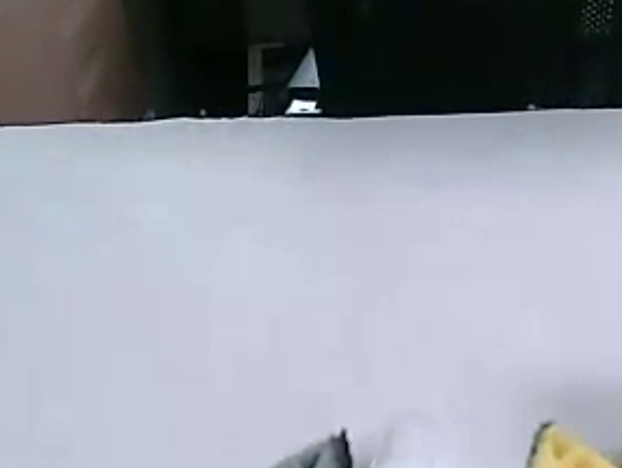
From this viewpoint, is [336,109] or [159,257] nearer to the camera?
[159,257]

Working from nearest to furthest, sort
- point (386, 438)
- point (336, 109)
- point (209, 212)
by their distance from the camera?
point (386, 438), point (209, 212), point (336, 109)

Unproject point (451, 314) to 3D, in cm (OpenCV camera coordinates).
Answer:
(5.2, 3.0, 36.5)

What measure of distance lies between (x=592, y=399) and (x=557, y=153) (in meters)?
0.161

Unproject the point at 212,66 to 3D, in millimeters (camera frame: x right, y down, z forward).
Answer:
(-192, -328, 1972)

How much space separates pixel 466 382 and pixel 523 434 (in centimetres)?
3.1

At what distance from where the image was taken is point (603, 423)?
310 millimetres

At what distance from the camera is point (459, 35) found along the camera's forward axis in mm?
652

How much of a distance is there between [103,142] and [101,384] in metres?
0.180

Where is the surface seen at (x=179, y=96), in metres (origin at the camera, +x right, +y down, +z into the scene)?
(-0.236, -0.248, 1.828)

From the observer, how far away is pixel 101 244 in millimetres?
431

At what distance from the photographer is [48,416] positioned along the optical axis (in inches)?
13.70

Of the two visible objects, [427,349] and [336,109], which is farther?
[336,109]

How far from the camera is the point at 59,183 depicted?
47.8cm

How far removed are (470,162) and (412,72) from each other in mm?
247

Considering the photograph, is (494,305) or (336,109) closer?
(494,305)

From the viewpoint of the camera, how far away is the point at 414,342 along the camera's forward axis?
1.165 ft

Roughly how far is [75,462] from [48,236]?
0.139m

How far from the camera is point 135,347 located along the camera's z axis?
1.224 ft

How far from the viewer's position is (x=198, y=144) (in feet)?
1.629

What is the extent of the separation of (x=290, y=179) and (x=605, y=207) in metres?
0.145

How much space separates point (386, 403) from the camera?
331mm

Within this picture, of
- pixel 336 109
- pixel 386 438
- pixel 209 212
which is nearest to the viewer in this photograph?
pixel 386 438
